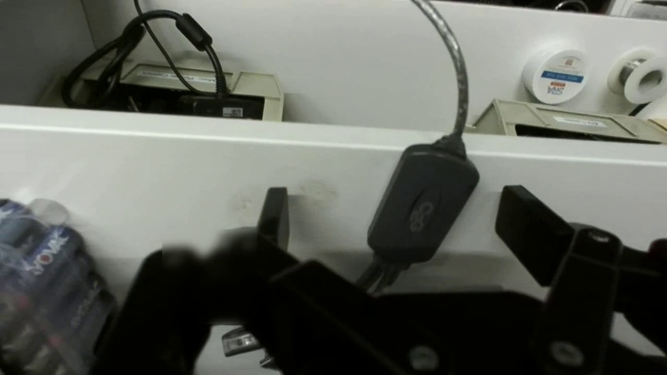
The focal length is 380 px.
**Depth of the point at (478,39) from the viewer (inches)?**
18.6 inches

**How far off is the point at (122,264) from whoever took this picture (inches)?**
7.5 inches

**Estimate how far from the lens the point at (584,150) is. (in inches)**
6.6 inches

